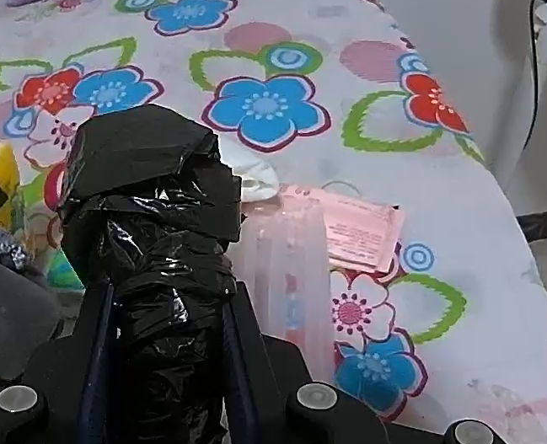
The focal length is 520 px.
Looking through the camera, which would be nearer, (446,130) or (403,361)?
(403,361)

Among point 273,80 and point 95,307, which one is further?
point 273,80

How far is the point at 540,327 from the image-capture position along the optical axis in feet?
0.69

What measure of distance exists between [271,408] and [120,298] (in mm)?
43

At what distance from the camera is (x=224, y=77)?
353 mm

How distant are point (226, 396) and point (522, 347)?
0.529ft

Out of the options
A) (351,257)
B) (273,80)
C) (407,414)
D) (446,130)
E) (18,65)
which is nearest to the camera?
(407,414)

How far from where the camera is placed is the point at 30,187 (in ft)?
0.91

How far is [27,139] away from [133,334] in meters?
0.26

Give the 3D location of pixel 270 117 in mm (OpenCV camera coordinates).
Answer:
(-1, -64, 319)

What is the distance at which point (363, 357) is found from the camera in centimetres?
20.1

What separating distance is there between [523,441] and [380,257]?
0.10 metres

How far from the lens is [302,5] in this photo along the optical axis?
436 mm

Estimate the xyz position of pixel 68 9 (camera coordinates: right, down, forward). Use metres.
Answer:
(-0.201, -0.214, 0.462)

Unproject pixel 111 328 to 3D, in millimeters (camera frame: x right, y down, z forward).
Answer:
(-32, 22, 101)

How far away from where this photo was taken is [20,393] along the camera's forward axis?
0.242ft

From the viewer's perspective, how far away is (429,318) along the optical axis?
0.22 meters

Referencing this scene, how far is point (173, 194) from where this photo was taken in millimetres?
113

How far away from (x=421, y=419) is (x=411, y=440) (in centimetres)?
11.8

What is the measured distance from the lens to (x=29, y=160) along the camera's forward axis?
295mm

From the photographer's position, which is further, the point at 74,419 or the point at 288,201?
the point at 288,201

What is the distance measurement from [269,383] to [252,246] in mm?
139

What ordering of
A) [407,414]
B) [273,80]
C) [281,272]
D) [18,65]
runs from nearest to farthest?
[407,414]
[281,272]
[273,80]
[18,65]
